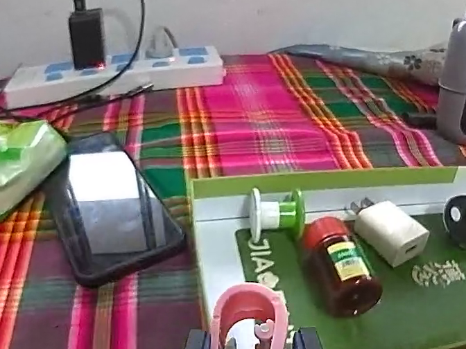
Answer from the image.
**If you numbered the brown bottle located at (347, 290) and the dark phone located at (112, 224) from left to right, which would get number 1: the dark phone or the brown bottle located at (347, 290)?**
the dark phone

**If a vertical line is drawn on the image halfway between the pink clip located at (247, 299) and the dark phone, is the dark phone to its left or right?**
left

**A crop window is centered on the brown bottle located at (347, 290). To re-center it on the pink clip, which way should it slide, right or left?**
left

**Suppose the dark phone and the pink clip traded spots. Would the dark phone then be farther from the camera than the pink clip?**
no

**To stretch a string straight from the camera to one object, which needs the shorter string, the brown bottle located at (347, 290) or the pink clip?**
the pink clip

